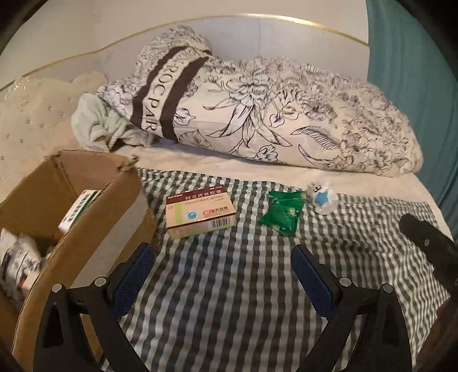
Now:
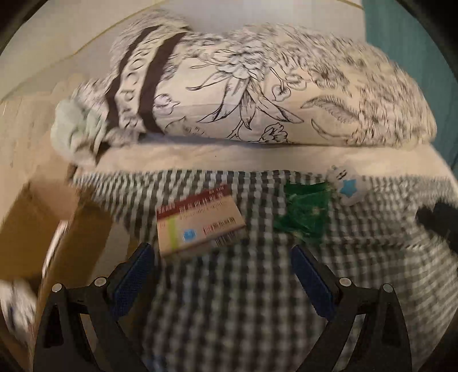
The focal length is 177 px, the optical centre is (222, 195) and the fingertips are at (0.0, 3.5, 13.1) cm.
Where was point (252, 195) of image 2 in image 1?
[243, 196]
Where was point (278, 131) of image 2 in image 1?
[270, 152]
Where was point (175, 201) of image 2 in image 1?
[182, 192]
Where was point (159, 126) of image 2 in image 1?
[175, 133]
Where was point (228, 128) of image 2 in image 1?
[230, 144]
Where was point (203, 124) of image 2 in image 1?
[212, 138]
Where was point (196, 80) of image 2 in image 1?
[211, 101]
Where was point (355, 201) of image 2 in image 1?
[328, 210]
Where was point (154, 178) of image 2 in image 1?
[164, 175]
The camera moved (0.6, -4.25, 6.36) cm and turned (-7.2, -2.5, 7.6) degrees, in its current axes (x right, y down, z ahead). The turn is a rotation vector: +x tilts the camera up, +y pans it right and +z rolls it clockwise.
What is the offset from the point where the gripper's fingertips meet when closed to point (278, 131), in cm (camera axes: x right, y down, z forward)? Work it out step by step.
Match in image 1: (270, 152)
Lens distortion: too large to triangulate
Estimated depth ≈ 28.6 cm
Right of the camera ≈ 9.9 cm
Down from the camera ≈ -11.3 cm
From the fingertips = (right, down, depth) − fingertips = (9.9, -11.3, 28.6) − (0.0, 3.5, 13.1) = (9.9, -14.8, 15.5) cm
Is that point where the fingertips would close? no
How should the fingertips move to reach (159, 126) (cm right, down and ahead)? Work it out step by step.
Match in image 1: (175, 133)
Lens distortion: too large to triangulate
Estimated depth ≈ 30.3 cm
Right of the camera ≈ -12.0 cm
Down from the camera ≈ -13.3 cm
From the fingertips = (right, down, depth) − fingertips = (-12.0, -13.3, 30.3) − (0.0, 3.5, 13.1) = (-12.0, -16.8, 17.2) cm
Is that point where the fingertips would close? no
